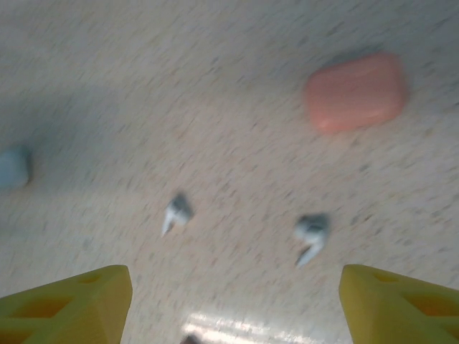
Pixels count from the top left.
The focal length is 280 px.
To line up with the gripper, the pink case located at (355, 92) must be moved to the left in this image.
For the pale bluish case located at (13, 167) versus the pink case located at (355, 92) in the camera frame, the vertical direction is down.
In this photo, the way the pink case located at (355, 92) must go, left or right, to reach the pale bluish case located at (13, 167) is left.
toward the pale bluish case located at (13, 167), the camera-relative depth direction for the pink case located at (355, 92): farther
